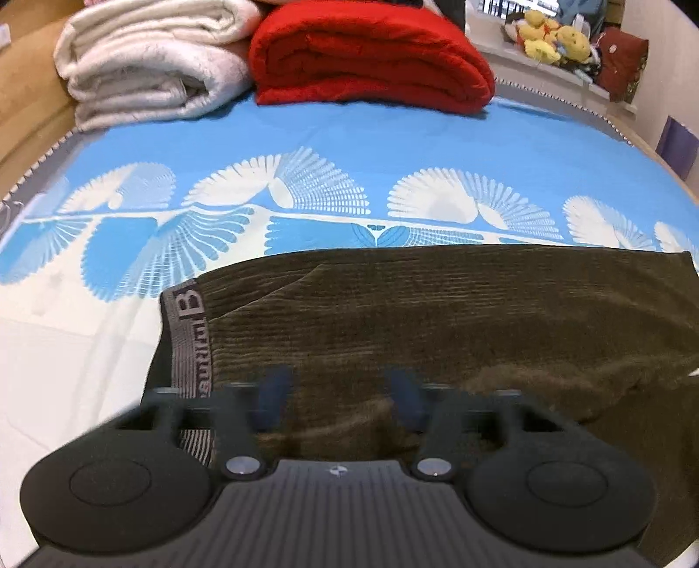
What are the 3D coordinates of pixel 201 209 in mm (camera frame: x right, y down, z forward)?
(-199, -120, 418)

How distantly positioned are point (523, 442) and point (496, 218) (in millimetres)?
427

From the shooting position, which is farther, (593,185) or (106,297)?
(593,185)

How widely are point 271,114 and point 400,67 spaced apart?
30.0cm

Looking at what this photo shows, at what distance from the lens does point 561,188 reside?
489 mm

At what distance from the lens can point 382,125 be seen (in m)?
0.588

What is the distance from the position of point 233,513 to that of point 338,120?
67.6 centimetres

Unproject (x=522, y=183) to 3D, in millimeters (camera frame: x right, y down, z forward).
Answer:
(320, -196, 487)

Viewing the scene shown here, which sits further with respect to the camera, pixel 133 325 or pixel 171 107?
pixel 171 107

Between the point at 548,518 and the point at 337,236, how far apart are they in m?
0.371

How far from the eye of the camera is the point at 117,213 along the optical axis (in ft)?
1.377

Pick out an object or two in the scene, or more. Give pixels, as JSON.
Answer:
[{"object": "pants", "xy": [437, 315]}]

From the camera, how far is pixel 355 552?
0.039 m

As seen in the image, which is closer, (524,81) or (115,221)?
(115,221)

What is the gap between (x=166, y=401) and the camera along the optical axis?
8.4cm

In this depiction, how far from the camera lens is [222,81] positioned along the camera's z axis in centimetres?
56.0

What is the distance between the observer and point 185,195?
440 millimetres

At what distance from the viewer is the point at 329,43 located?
51.7 centimetres
